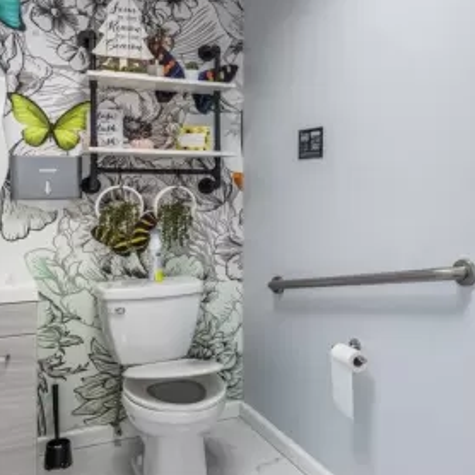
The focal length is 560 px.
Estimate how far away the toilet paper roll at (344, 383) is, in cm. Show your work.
Edges: (348, 340), (350, 419)
Actual span across the view: about 26.6 cm
Apparent span = sqrt((350 - 348)^2 + (419 - 340)^2) = 79 px
Distance = focal length * actual span / apparent span = 560 * 26.6 / 79 = 188.6 cm
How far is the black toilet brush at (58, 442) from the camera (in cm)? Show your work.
Edges: (58, 384), (53, 470)
Actual span across the view: about 36.2 cm
Apparent span = sqrt((58 - 53)^2 + (470 - 384)^2) = 86 px
Distance = focal length * actual span / apparent span = 560 * 36.2 / 86 = 235.7 cm
